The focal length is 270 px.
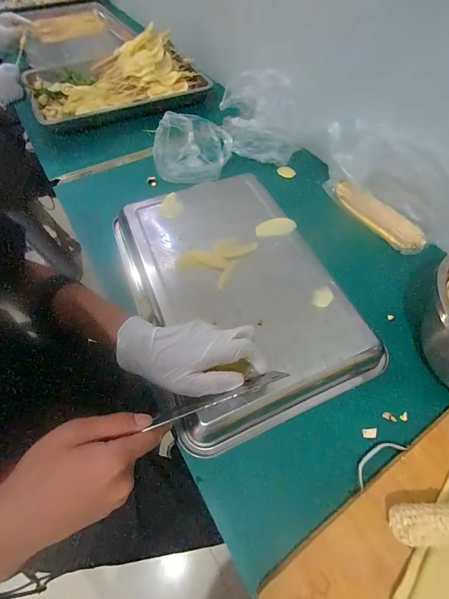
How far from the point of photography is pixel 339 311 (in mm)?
427

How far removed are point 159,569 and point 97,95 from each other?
1.547 metres

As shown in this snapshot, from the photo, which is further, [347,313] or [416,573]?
[347,313]

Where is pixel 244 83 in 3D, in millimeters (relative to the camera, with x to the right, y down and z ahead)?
(54, -587, 745)

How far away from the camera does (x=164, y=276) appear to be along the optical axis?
1.490ft

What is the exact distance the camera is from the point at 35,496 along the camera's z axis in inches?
8.42

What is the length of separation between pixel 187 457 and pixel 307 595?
0.185 metres

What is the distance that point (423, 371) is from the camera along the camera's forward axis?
0.425 meters

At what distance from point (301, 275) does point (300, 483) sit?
11.68 inches

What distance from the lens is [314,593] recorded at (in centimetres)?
28.6

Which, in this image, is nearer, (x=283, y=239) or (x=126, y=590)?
(x=283, y=239)

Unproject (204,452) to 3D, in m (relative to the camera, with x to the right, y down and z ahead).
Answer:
(-0.027, 0.203, 0.365)

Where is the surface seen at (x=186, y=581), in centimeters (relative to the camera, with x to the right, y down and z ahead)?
(-12.5, 92.5, 90.0)

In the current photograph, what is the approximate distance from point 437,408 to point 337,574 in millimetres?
250

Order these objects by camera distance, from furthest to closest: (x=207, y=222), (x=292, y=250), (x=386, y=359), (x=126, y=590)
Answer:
(x=126, y=590) → (x=207, y=222) → (x=292, y=250) → (x=386, y=359)

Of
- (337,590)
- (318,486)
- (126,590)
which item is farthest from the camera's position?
(126,590)

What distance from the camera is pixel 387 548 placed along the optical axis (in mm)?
305

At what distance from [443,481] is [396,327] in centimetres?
21.8

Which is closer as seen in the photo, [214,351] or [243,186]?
[214,351]

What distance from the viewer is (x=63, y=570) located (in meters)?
0.430

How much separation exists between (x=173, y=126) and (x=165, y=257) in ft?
1.139

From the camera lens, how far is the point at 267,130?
0.646 meters

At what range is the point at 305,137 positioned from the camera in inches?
25.07
